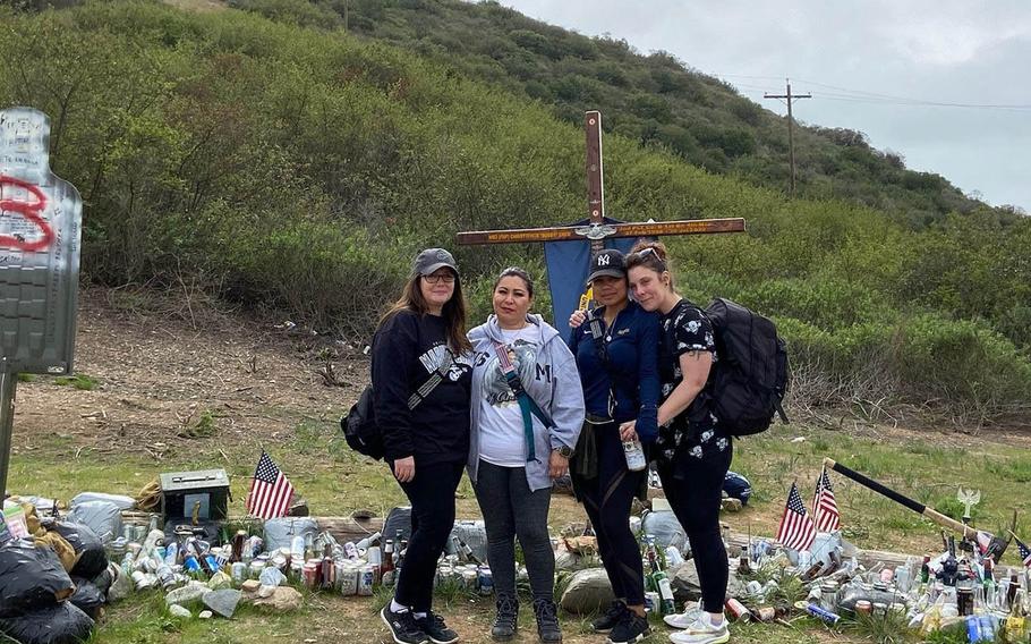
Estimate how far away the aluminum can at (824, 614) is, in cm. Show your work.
Endpoints: (805, 606), (839, 622)
Actual span ≈ 19.5 cm
Span in pixels = √((839 − 805)² + (622 − 606)²) = 38 px
Focal length ≈ 940 px
Distance from the camera = focal length × actual span / span in pixels = 940 × 19.5 / 38 = 482.4 cm
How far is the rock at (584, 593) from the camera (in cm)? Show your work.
Endpoints: (560, 597), (615, 597)
Actual span ≈ 29.2 cm
Span in pixels = 615 − 560 = 55 px
Distance from the camera = focal length × actual span / span in pixels = 940 × 29.2 / 55 = 499.1 cm
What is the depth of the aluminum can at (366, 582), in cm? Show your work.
Endpoints: (366, 564), (365, 596)
Actual span ≈ 17.7 cm
Span in pixels = √((366 − 365)² + (596 − 564)²) = 32 px
Distance from the camera = focal length × actual span / span in pixels = 940 × 17.7 / 32 = 519.9 cm
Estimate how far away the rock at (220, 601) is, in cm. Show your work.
Endpoints: (201, 598), (242, 598)
Actual span ≈ 20.7 cm
Span in pixels = 242 − 201 = 41 px
Distance from the camera = focal length × actual span / span in pixels = 940 × 20.7 / 41 = 474.6 cm
